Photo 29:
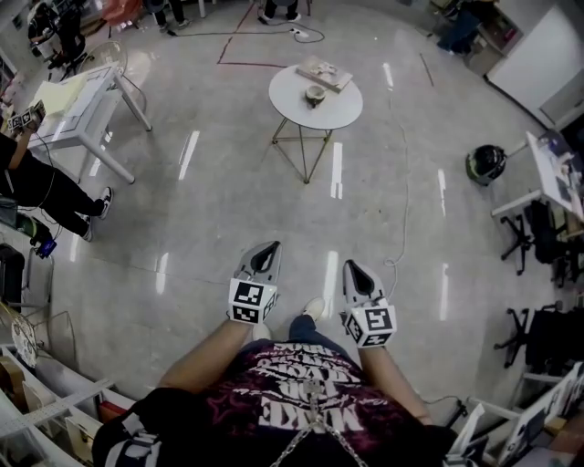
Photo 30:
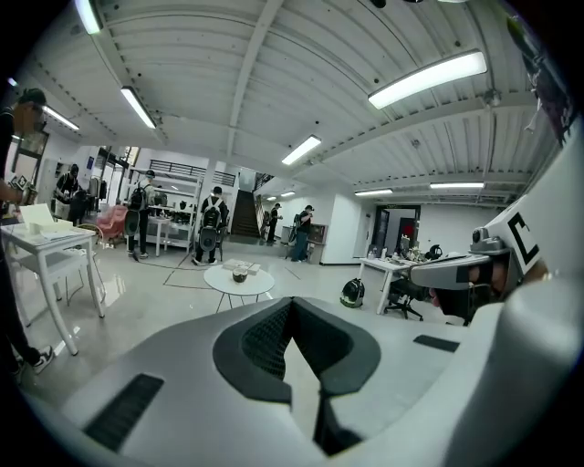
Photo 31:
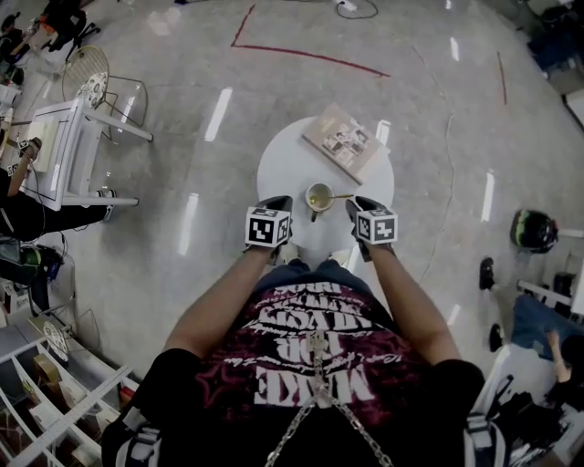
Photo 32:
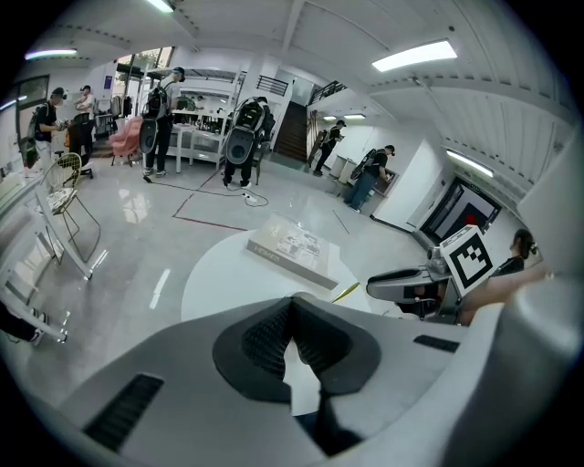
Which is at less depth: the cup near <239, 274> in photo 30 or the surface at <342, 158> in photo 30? The nearer one is the cup near <239, 274> in photo 30.
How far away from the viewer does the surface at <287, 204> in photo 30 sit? It's roughly 21.8 feet from the lens.
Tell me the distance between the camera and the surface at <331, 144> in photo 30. About 8.3 feet from the camera.
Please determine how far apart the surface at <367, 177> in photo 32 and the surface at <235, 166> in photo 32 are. I'd say 9.0 feet.
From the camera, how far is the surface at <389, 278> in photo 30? Somewhere near 5.5 feet.
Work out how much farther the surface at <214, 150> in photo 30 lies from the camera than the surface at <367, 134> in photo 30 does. 4.9 feet farther.
